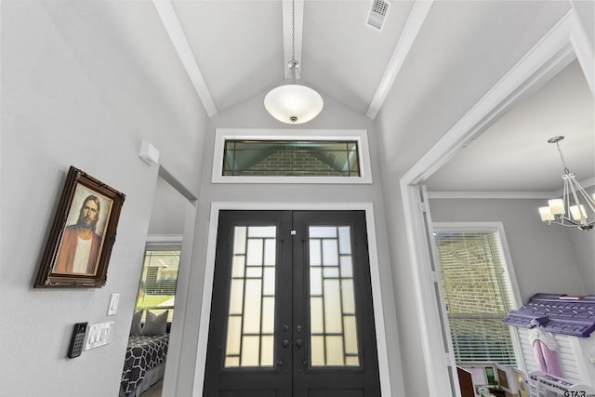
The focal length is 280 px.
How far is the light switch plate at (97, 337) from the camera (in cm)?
143.8
